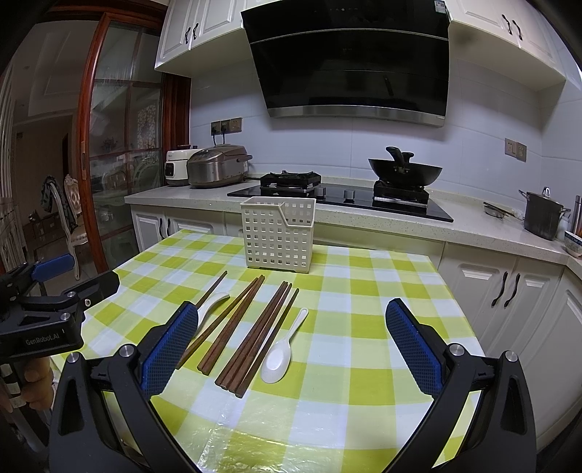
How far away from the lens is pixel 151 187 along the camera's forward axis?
1400mm

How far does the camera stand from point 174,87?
1219mm

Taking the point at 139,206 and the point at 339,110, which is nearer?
the point at 339,110

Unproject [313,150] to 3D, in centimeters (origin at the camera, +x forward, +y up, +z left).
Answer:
(115.1, 49.1, -11.3)

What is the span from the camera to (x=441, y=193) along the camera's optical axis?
960 mm

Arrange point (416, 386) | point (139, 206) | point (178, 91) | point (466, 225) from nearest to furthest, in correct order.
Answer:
point (416, 386), point (466, 225), point (139, 206), point (178, 91)

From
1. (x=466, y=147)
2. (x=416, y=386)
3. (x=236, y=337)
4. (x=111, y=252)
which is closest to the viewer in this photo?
(x=416, y=386)

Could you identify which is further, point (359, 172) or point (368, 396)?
point (359, 172)

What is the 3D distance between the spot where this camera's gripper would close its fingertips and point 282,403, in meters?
0.165

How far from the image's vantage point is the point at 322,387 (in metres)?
0.225

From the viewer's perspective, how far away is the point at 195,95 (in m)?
1.290

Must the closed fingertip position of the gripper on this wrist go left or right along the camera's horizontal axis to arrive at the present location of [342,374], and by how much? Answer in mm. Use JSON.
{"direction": "right", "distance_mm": 61}

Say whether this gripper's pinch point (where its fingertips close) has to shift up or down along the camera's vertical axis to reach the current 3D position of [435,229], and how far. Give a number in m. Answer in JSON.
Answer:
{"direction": "up", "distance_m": 0.066}

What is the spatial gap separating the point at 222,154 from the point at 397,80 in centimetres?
89.4

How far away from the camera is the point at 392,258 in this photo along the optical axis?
21.46 inches

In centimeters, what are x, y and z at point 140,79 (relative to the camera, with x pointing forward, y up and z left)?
(97.5, 111.3, 105.0)

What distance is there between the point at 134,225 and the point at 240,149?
0.779m

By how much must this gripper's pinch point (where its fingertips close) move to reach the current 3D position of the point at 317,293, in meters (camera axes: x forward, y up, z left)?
(0.283, -0.062, -0.045)

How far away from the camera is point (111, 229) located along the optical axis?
111.4 cm

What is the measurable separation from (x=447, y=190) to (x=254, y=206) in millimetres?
1028

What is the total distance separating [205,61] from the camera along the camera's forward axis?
992 millimetres

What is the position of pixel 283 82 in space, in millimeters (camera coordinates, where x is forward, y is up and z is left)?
(899, 775, 46)

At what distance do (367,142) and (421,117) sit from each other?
1.034 ft

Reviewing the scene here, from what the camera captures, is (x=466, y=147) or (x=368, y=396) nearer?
(x=368, y=396)

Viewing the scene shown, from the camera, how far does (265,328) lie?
31.9cm

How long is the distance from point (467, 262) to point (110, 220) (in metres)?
1.809

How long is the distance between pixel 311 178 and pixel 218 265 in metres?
0.553
